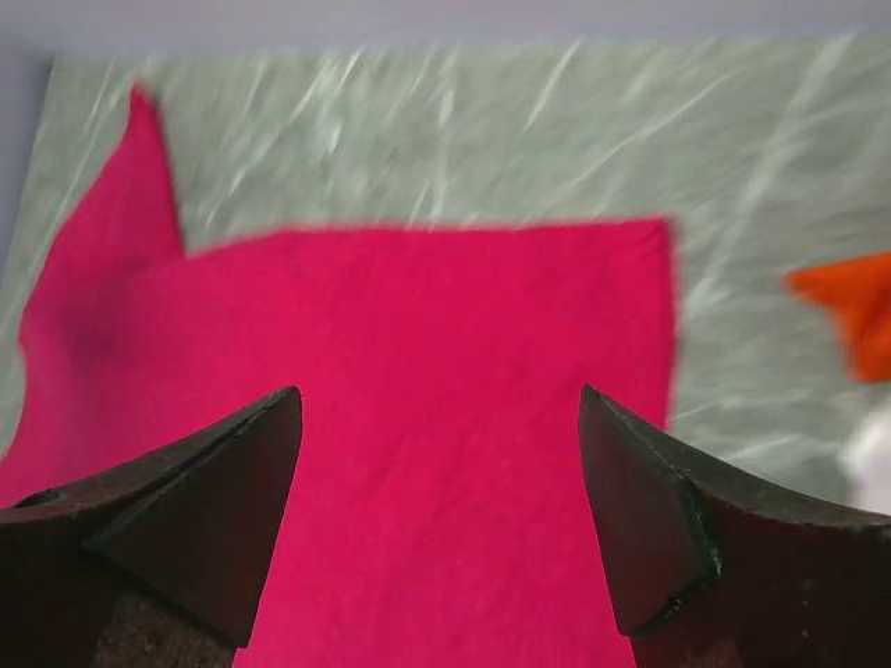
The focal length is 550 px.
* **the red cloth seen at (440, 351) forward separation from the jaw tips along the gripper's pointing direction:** 151mm
